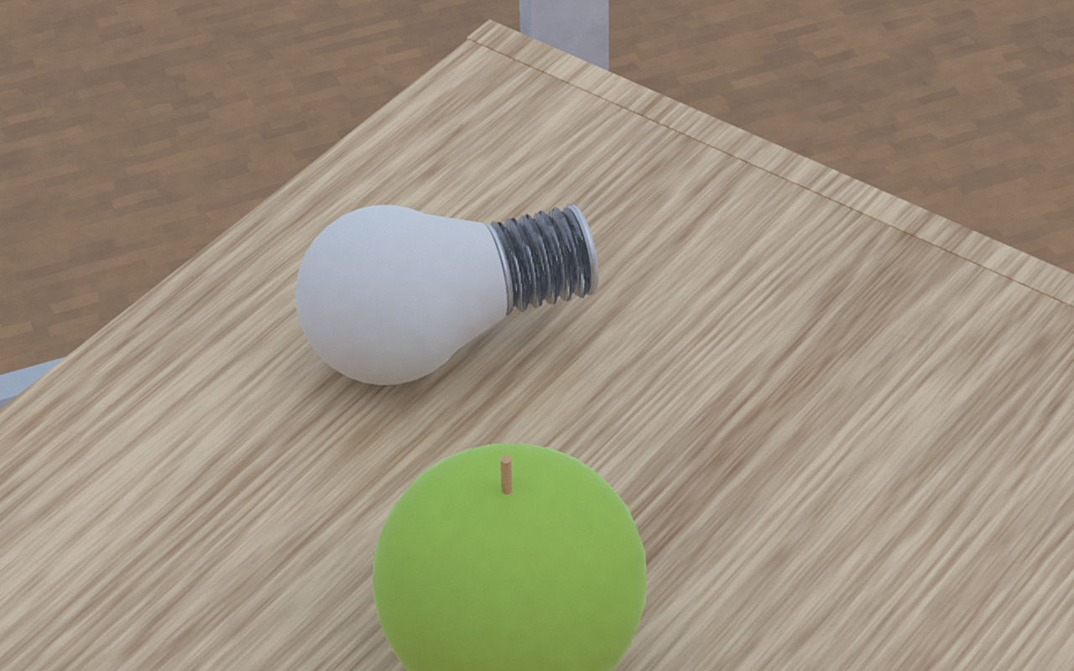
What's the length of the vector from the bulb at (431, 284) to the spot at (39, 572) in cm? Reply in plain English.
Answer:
It comes to 12.2 cm.
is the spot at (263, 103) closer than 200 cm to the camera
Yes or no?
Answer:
no
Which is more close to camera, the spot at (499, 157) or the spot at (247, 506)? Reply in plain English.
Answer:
The nearer one is the spot at (247, 506).
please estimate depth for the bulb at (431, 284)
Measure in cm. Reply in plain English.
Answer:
Roughly 67.9 cm.
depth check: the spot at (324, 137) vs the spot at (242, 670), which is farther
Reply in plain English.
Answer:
The spot at (324, 137).
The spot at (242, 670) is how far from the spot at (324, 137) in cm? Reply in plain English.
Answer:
Around 253.5 cm.
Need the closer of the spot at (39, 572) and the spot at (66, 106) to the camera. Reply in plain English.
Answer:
I'd say the spot at (39, 572).
